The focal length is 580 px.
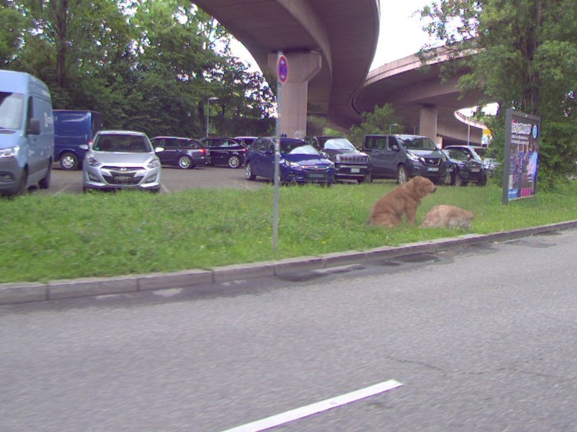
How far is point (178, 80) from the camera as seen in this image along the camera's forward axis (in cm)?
4475

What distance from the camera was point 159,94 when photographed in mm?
39510

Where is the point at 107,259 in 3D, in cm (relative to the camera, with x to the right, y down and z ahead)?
(-224, 52, 709)

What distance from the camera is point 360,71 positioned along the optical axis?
2614 inches

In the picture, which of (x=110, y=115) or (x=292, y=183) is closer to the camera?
(x=292, y=183)

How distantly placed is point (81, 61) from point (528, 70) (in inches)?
956

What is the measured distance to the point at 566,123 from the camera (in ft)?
74.5

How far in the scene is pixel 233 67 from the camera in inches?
1920

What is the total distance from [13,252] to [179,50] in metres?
37.9

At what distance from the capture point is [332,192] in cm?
1458

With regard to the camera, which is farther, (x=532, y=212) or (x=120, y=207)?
(x=532, y=212)

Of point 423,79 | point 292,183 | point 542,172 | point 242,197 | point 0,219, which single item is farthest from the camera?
point 423,79

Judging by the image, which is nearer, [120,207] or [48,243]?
[48,243]

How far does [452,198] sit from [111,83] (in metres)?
29.9

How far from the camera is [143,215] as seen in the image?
9401 millimetres

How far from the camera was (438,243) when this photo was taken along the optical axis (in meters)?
11.3

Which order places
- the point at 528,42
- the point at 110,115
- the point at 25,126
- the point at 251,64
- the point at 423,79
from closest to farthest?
1. the point at 25,126
2. the point at 528,42
3. the point at 110,115
4. the point at 251,64
5. the point at 423,79

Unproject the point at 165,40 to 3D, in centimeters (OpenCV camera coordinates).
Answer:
(-971, -1323, 4416)

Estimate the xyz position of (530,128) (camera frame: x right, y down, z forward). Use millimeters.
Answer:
(8402, -2977, 20705)

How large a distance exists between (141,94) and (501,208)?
2919 cm

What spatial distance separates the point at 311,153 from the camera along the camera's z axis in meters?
17.6

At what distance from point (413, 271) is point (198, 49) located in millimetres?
43728

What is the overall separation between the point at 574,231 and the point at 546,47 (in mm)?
10047
